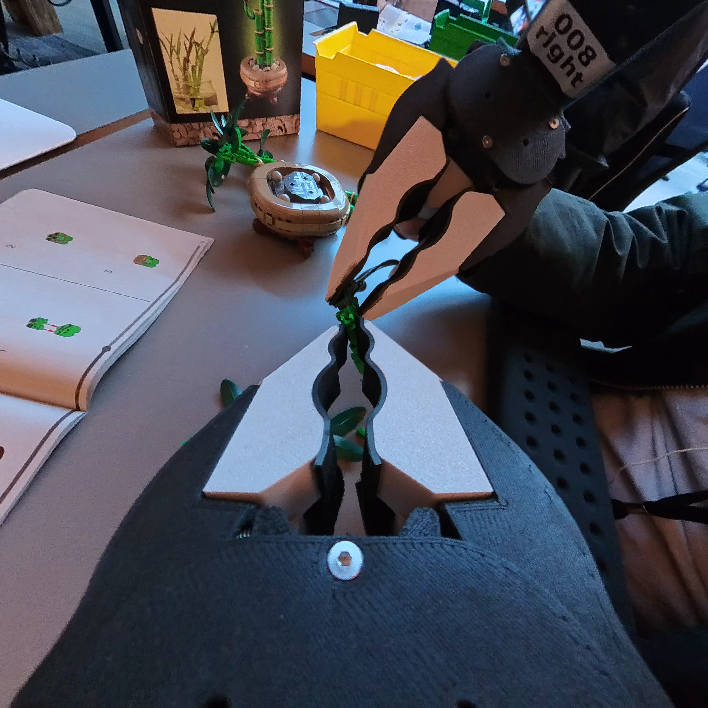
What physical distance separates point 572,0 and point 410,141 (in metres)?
0.077

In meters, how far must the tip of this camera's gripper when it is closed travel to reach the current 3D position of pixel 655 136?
1.260

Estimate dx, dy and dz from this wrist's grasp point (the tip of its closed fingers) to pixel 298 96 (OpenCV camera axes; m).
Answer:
(-0.080, -0.358, 0.276)

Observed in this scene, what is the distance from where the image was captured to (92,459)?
17.8cm

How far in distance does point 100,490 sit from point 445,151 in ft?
0.900

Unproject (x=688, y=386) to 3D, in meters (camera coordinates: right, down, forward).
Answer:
(0.289, 0.028, 0.257)

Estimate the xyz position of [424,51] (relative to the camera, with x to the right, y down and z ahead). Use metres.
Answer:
(0.124, -0.530, 0.521)

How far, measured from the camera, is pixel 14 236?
0.251 metres

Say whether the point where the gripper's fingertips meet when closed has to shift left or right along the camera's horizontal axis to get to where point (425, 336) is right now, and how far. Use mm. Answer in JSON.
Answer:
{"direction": "right", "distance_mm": 71}

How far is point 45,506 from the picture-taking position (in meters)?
0.162

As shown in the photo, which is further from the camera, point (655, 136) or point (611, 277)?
point (655, 136)

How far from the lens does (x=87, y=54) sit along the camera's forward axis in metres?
1.963

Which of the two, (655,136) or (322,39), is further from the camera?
(655,136)

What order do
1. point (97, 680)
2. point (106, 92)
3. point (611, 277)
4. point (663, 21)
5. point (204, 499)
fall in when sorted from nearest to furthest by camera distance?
point (97, 680), point (204, 499), point (663, 21), point (611, 277), point (106, 92)

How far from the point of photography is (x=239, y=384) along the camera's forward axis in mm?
224

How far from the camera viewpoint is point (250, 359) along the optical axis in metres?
0.238

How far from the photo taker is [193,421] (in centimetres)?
20.3

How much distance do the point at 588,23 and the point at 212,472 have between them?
0.215 meters

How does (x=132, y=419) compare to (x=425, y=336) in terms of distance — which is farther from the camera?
(x=425, y=336)

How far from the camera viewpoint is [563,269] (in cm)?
27.3

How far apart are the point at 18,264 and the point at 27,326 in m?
0.079

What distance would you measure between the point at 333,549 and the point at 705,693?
28.2cm

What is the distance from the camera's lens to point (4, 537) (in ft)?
0.498

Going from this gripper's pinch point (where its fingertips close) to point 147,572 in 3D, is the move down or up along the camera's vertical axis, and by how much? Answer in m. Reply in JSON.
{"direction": "down", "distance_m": 0.053}

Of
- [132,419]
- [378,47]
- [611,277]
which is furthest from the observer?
[378,47]

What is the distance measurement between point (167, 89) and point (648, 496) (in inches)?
24.41

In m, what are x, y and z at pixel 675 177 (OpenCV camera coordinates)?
(3.195, -1.751, 2.954)
